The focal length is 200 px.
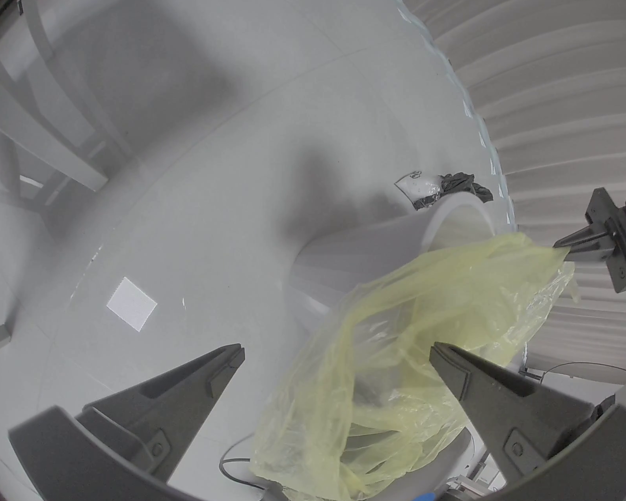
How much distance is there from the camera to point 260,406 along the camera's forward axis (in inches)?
11.86

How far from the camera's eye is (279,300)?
32.0cm

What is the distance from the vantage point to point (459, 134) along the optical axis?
2.048 feet

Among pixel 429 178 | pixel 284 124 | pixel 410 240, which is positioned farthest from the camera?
pixel 429 178

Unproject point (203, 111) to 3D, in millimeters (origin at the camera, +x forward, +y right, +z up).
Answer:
(258, -173, 213)

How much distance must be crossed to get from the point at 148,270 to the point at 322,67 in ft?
1.63

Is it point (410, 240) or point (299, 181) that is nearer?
point (410, 240)

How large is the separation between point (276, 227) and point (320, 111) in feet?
0.80

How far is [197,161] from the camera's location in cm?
26.0

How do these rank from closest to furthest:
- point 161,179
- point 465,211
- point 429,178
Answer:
point 465,211 < point 161,179 < point 429,178

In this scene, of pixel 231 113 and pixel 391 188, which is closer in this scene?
pixel 231 113

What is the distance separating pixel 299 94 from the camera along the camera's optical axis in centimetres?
32.8

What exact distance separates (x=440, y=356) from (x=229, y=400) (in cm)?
34.4

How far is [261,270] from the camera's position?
1.009ft

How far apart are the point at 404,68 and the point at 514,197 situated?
1006 millimetres

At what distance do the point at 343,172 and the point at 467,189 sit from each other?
25.6 centimetres

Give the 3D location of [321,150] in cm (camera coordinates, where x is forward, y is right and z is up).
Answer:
(35.0, 1.3, 18.2)

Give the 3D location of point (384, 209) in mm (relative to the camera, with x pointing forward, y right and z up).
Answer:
(424, 156, 90)

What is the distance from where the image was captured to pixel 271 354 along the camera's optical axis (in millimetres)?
313

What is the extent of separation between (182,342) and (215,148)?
284 millimetres

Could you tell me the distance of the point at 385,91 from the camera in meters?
0.43

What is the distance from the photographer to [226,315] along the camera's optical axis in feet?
0.93

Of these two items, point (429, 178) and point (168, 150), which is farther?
point (429, 178)
